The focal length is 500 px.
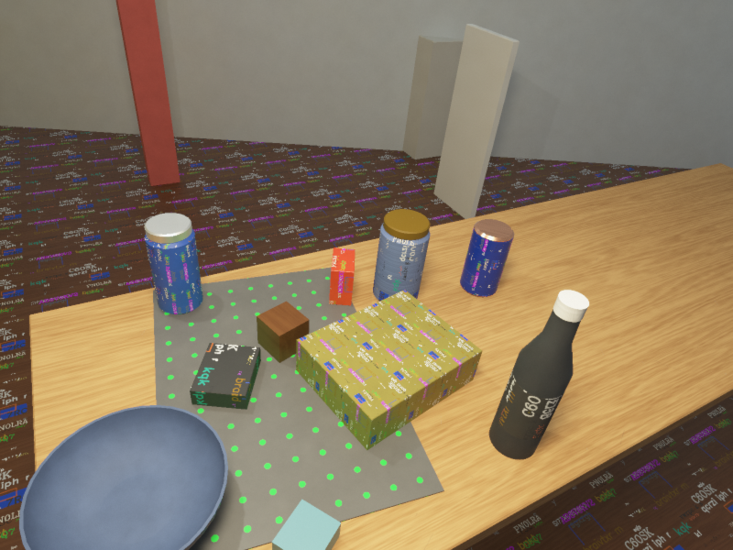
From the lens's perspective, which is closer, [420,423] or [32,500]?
[32,500]

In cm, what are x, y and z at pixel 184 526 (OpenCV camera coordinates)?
(-18.3, 25.3, 50.8)

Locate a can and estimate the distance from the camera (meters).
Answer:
[486,257], 0.819 meters

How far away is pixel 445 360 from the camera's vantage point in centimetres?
65.6

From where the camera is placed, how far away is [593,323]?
84.4 cm

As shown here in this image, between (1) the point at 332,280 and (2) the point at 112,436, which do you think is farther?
(1) the point at 332,280

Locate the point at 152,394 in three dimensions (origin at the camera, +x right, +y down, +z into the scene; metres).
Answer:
(-0.274, 0.153, 0.646)

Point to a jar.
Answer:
[173,262]

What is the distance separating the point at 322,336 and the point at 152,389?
0.228 m

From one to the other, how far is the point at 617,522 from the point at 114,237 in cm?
211.0

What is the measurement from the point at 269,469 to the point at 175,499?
0.334 ft

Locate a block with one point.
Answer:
(281, 330)

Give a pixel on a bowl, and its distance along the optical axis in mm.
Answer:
(127,484), 542 mm

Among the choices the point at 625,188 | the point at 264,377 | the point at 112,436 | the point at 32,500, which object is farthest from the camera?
the point at 625,188

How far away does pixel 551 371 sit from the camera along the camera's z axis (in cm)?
53.2

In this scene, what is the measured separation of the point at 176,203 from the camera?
2.452 metres

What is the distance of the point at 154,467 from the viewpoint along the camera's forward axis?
0.559 meters

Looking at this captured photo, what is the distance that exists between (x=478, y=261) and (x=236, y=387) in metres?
0.432

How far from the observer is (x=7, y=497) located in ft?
4.120

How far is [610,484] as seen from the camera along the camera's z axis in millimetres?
1442

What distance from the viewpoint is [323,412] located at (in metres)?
0.646
